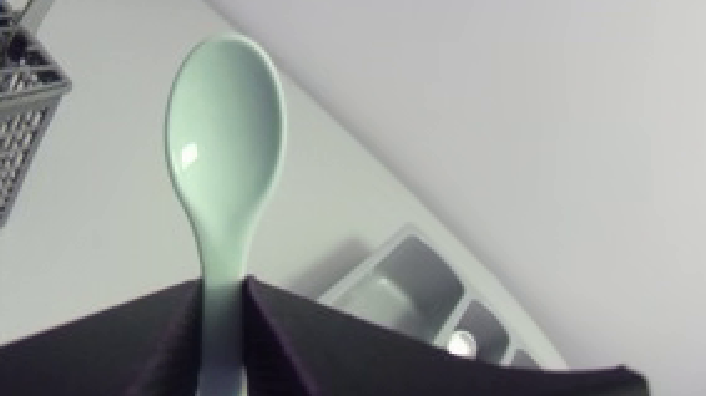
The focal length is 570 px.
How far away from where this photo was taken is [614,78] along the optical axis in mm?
631

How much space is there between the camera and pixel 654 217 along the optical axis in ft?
2.142

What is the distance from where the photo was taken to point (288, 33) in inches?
30.11

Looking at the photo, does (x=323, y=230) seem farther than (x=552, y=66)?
No

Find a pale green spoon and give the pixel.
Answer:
(220, 133)

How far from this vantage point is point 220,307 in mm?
101

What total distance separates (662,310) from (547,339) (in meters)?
0.167

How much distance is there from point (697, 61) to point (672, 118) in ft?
0.252

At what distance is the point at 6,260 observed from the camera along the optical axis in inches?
11.46

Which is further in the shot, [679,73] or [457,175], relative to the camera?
[457,175]

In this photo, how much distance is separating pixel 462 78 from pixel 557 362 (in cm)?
38.0

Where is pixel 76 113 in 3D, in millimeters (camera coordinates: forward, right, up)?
(426, -228, 69)

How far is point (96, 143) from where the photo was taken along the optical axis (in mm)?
418

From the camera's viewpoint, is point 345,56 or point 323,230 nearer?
point 323,230

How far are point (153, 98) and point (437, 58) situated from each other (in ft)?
1.194

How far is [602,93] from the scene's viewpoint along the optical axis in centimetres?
64.1

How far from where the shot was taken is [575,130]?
0.666 metres

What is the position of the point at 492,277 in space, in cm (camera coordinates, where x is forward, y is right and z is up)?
(72.3, 18.5, -10.5)
